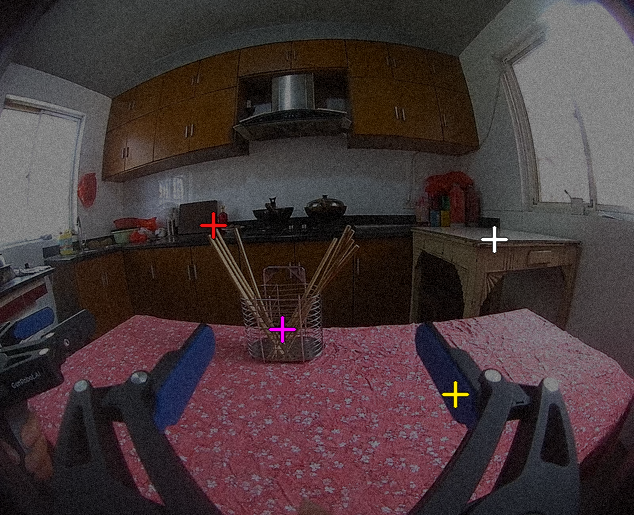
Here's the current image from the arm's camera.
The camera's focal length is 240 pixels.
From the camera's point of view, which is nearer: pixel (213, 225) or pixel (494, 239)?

That's pixel (494, 239).

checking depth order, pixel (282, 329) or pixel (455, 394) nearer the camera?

Pixel (455, 394) is closest.

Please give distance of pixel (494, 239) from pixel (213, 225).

Looks like 200.8 cm.

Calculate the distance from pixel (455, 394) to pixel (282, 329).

Around 39.1 cm.

